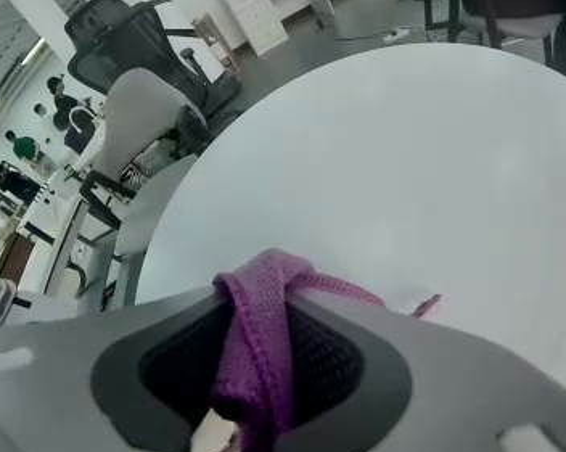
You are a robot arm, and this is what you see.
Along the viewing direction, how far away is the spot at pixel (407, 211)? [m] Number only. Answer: 0.18
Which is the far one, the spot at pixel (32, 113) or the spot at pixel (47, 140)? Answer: spot at pixel (47, 140)
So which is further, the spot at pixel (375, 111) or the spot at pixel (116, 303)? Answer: spot at pixel (116, 303)
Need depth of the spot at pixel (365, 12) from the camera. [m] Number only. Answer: 1.76
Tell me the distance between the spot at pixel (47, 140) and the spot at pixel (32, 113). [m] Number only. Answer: 0.59
